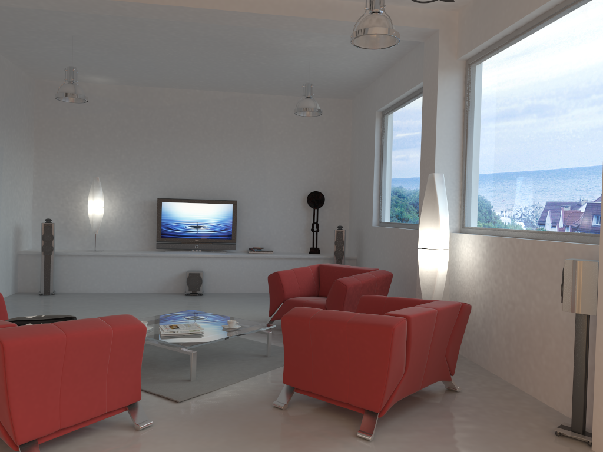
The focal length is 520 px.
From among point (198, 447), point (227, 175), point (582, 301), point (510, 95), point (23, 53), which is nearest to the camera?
point (198, 447)

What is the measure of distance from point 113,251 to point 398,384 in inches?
264

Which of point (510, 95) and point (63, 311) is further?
point (63, 311)

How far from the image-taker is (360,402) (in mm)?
3284

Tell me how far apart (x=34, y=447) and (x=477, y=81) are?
15.8 ft

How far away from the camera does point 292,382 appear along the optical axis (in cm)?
366

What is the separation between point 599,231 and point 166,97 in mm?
7462

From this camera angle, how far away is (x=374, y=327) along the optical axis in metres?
3.17

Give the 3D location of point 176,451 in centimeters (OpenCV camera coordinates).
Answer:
(-70, 126, 293)

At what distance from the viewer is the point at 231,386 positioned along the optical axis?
4036 millimetres

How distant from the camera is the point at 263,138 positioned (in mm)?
9421

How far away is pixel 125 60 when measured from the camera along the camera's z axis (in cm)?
751

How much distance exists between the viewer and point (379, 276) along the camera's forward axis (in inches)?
230

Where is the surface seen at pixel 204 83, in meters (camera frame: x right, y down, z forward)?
(-1.64, -2.39, 8.76)

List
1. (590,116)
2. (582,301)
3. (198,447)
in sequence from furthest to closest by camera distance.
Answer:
(590,116) > (582,301) > (198,447)

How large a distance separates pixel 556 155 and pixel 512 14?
1328 millimetres

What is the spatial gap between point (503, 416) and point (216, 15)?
436 cm

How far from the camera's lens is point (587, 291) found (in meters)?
3.16

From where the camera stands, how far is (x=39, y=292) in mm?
8021

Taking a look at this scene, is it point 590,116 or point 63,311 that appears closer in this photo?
point 590,116

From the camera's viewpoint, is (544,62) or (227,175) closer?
(544,62)

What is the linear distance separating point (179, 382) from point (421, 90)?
460cm

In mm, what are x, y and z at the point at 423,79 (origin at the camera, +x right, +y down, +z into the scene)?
(1472, -1771, 6321)
